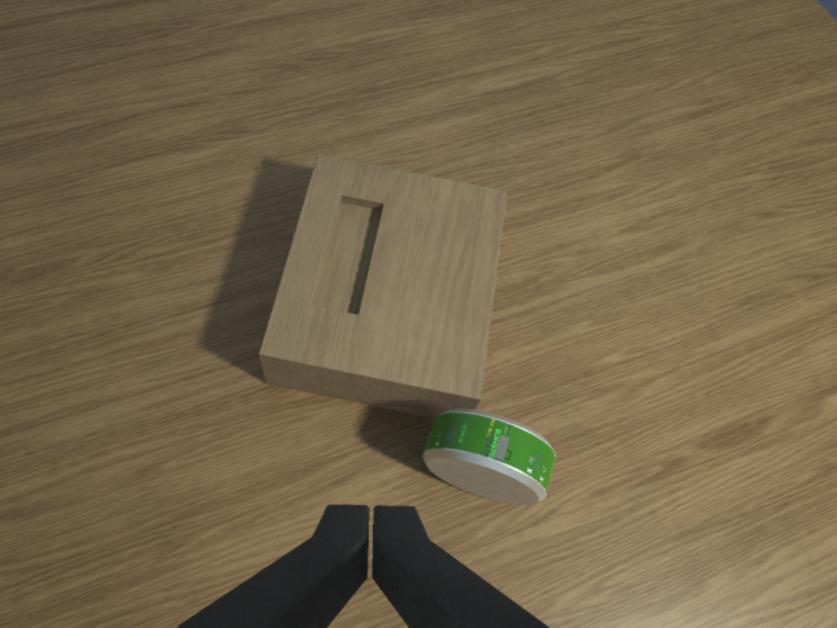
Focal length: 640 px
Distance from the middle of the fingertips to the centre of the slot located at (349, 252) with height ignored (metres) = 0.228
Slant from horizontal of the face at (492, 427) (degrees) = 12
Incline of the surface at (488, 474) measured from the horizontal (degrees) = 89
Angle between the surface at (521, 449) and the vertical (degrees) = 73
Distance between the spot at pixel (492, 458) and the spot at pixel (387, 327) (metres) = 0.117
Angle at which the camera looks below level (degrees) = 63
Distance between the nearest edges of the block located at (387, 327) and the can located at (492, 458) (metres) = 0.010
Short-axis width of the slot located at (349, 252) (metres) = 0.034
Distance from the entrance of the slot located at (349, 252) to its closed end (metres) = 0.010
